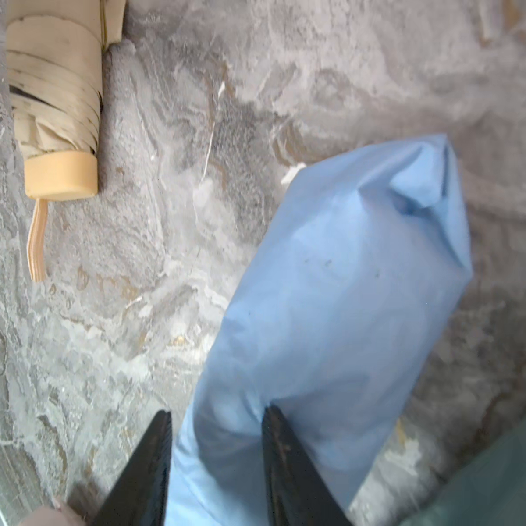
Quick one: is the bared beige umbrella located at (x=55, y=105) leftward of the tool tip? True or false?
True

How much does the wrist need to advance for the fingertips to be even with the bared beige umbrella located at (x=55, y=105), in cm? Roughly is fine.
Looks like 13 cm.

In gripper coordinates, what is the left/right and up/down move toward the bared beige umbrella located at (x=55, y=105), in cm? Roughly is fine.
You'd move 10 cm to the left and 9 cm up.

